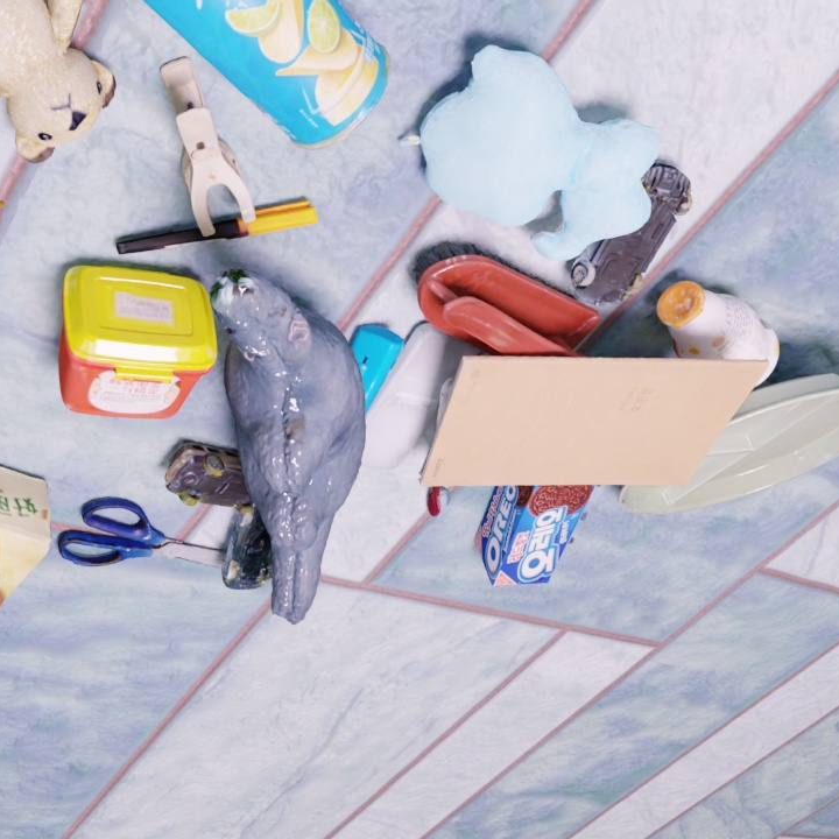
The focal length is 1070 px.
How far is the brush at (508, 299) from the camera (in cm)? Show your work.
Edge pixels: (419, 277), (576, 353)
Real size parallel to the image plane ≈ 11.8 cm
Size in the image = √((576 - 419)² + (353 - 277)²) = 174 px
Depth = focal length · real size / size in the image = 1070 · 11.8 / 174 = 72.6 cm
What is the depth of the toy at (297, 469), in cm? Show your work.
Edge pixels: (228, 269), (302, 619)
Real size parallel to the image plane ≈ 23.4 cm
Size in the image = √((302 - 228)² + (619 - 269)²) = 358 px
Depth = focal length · real size / size in the image = 1070 · 23.4 / 358 = 69.9 cm
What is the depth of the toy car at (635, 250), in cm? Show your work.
Edge pixels: (685, 174), (578, 300)
Real size parallel to the image plane ≈ 11.1 cm
Size in the image = √((685 - 578)² + (300 - 174)²) = 165 px
Depth = focal length · real size / size in the image = 1070 · 11.1 / 165 = 72.0 cm
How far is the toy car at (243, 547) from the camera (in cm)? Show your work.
Edge pixels: (246, 505), (246, 589)
Real size parallel to the image plane ≈ 6.8 cm
Size in the image = 589 - 505 = 84 px
Depth = focal length · real size / size in the image = 1070 · 6.8 / 84 = 86.6 cm
